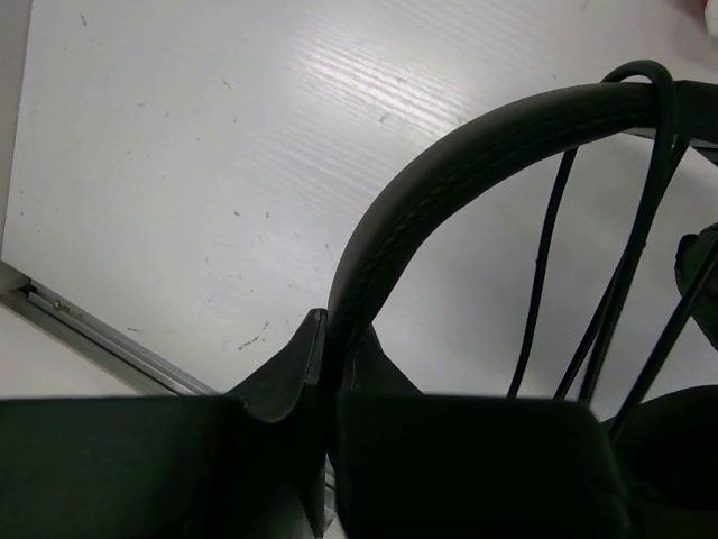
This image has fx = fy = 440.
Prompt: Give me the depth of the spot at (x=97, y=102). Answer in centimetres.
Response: About 34.4 cm.

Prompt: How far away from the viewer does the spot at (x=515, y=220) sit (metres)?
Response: Approximately 0.287 m.

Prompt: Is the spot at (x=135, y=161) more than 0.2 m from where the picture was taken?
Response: yep

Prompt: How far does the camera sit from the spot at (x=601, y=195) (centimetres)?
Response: I'd say 27.0 cm.

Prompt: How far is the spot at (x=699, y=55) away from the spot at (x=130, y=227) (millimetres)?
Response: That's roughly 408 mm.

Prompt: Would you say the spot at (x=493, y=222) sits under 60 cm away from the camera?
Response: yep

